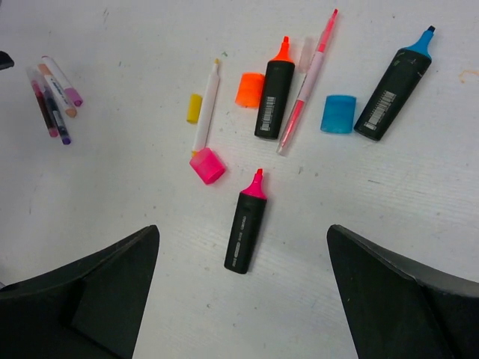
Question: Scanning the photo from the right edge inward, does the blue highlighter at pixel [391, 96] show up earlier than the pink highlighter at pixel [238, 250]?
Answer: yes

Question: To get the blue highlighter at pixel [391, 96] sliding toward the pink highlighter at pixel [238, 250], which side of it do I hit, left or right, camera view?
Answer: right

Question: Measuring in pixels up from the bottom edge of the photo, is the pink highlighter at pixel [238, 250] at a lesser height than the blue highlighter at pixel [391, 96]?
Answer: yes

